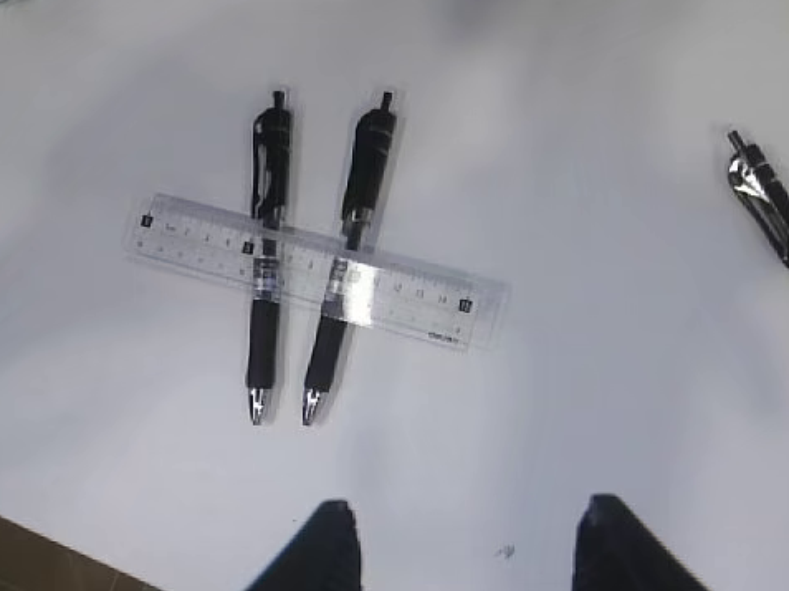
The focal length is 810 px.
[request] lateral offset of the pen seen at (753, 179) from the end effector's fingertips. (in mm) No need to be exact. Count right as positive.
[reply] 118
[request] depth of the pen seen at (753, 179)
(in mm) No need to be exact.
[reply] 316
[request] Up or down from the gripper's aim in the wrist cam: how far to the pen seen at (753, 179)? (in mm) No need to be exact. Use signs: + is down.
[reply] -3
